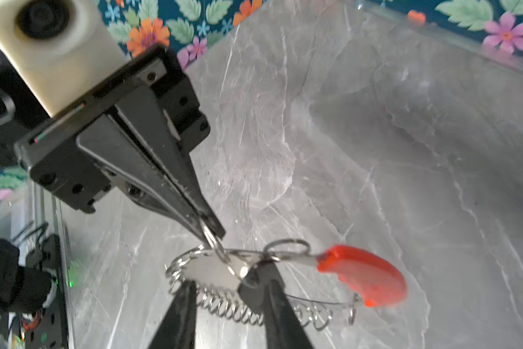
Right now, the red plastic grip is 116 mm from the gripper tips.
